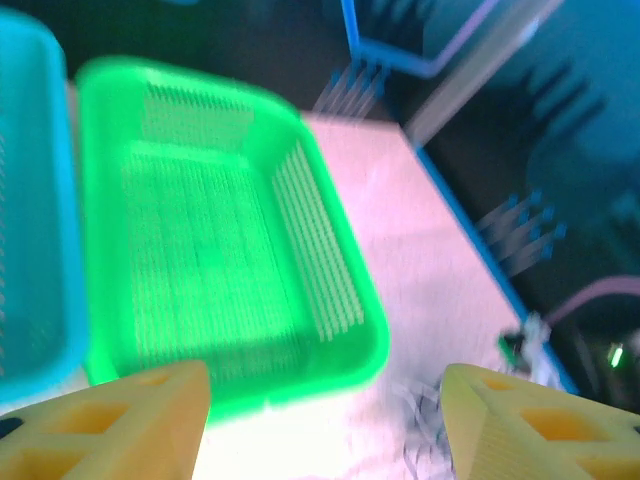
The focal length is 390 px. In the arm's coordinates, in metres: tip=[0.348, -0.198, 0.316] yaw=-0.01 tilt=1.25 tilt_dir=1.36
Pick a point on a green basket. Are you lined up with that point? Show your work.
Green basket: at (225, 262)
Spot straight below the gripper: below the picture
Error right in the picture ≈ 0.033 m
Error up in the picture ≈ 0.238 m
Picture right, in the arm's axes = (cos(yaw), sin(yaw)) = (cos(-0.01), sin(-0.01)) = (1.000, -0.010)
Picture up, in the arm's axes = (-sin(yaw), cos(yaw)) = (0.010, 1.000)
Move = error right × picture right + error up × picture up = 0.033 × (1.000, -0.010) + 0.238 × (0.010, 1.000) = (0.035, 0.238) m
New position = tip + move = (0.348, -0.198) + (0.035, 0.238) = (0.383, 0.040) m
Length of the move = √(0.035² + 0.238²) = 0.241 m
Lined up (within 0.02 m)? 0.241 ≥ 0.02, so no
